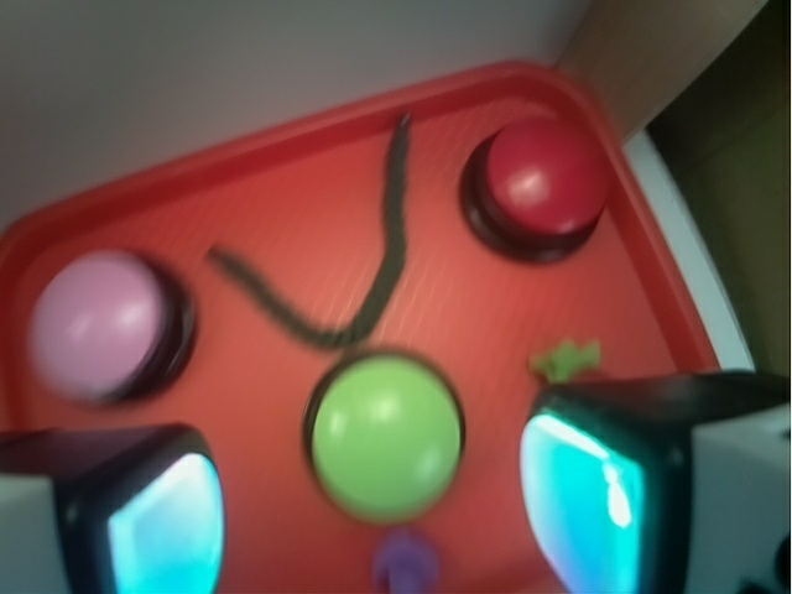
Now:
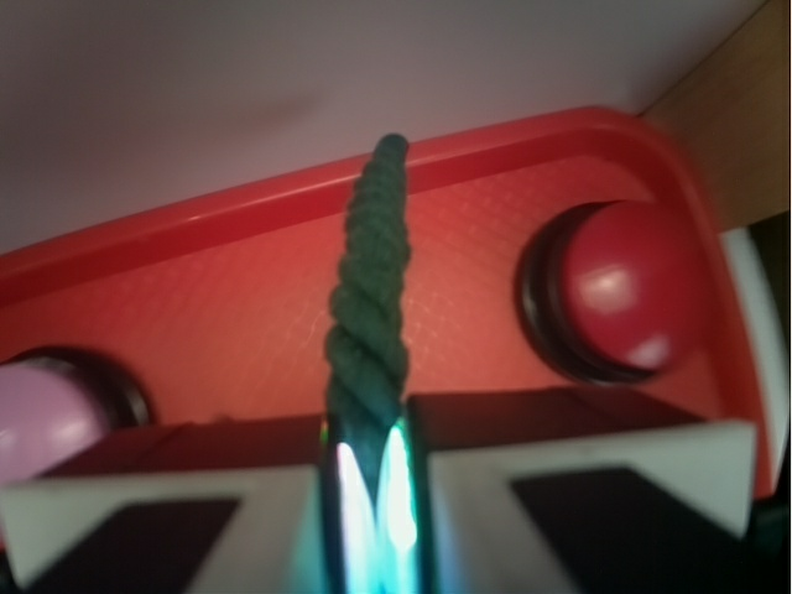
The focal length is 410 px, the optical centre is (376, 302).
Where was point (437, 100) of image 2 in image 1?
[384, 59]
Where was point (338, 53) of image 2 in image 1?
[310, 26]
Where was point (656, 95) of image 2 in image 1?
[559, 47]
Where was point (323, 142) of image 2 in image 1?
[307, 96]
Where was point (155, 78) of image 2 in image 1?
[197, 47]
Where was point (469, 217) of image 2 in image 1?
[421, 149]
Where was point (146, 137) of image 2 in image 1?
[188, 92]
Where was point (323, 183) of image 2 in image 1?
[310, 128]
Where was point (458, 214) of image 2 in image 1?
[413, 147]
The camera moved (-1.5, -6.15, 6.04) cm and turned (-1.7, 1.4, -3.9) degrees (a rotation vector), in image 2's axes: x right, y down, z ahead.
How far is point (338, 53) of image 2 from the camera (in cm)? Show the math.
Match in image 1: (310, 26)
Lens distortion: too large to triangulate
Estimated depth: about 11.7 cm
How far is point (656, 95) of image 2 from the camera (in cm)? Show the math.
Match in image 1: (559, 47)
Lens distortion: too large to triangulate
Estimated depth: about 18.7 cm
